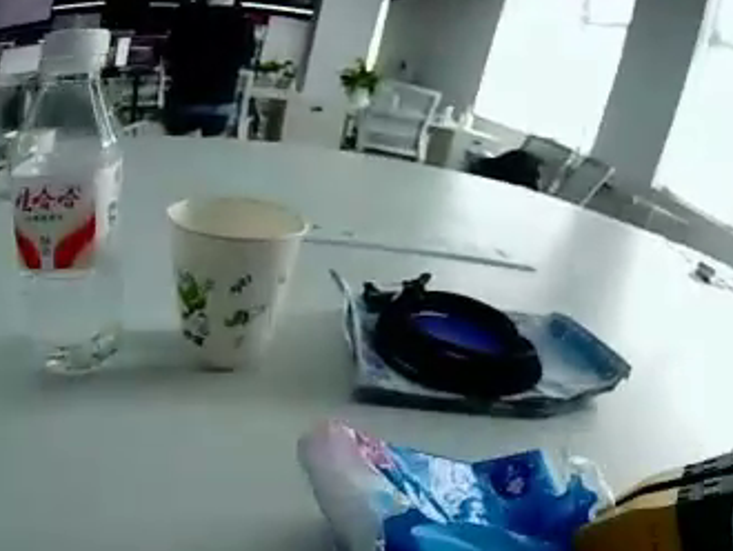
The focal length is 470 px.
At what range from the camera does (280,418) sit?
0.22 meters

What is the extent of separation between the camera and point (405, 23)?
569.9cm

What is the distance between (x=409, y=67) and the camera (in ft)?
17.98

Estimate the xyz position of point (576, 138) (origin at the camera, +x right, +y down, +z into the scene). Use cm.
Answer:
(152.9, -109.2, 318.9)

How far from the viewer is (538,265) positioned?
0.57 metres

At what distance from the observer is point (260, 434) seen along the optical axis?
208 millimetres

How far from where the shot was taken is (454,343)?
0.28 metres

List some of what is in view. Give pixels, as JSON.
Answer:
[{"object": "water bottle", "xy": [67, 212]}]

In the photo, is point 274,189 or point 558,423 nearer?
point 558,423

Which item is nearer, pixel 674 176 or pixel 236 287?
pixel 236 287

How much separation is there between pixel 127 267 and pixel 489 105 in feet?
14.18

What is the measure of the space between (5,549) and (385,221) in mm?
508

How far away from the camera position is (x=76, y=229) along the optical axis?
18.5 centimetres

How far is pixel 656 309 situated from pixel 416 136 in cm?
288.7

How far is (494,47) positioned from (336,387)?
465.8cm

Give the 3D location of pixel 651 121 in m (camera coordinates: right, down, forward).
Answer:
(1.750, -1.081, 2.477)

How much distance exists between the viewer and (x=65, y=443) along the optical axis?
0.17 meters

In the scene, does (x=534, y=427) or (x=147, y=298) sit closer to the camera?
(x=534, y=427)
